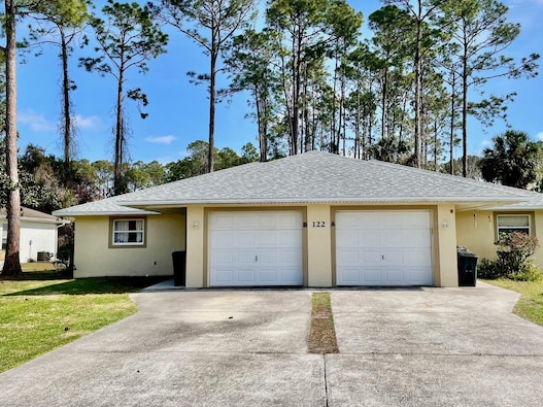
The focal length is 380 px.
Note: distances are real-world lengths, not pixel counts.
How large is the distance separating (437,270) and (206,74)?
69.4 feet

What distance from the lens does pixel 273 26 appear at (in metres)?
27.8

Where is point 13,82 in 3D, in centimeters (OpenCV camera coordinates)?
(-1052, -493, 1607)

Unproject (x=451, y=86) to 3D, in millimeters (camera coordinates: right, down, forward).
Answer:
(14189, -9235, 29697)

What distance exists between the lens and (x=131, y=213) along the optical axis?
14.8 m

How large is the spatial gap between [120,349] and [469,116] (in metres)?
32.3

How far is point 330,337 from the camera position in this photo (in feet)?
19.2

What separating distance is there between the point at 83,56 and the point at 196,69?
30.3ft

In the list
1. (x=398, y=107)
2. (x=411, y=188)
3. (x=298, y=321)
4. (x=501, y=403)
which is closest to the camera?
(x=501, y=403)

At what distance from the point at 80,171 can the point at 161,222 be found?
657 inches

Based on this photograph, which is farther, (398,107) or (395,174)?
(398,107)

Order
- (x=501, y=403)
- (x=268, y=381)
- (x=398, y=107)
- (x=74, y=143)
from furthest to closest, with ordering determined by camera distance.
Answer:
(x=398, y=107) → (x=74, y=143) → (x=268, y=381) → (x=501, y=403)

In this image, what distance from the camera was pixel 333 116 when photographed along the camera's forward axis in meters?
35.5

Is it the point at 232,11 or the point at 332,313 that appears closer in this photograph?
the point at 332,313

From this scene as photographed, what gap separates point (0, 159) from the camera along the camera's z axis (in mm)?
17377

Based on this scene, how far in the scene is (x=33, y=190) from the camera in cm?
1707

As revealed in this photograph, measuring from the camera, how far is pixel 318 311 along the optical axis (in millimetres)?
7653

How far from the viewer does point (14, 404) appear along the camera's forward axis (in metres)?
3.82

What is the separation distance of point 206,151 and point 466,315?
3642cm

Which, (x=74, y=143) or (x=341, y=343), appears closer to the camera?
(x=341, y=343)

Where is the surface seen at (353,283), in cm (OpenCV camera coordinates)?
(237, 230, 1090)

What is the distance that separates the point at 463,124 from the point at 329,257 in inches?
839

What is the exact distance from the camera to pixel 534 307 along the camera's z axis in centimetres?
776
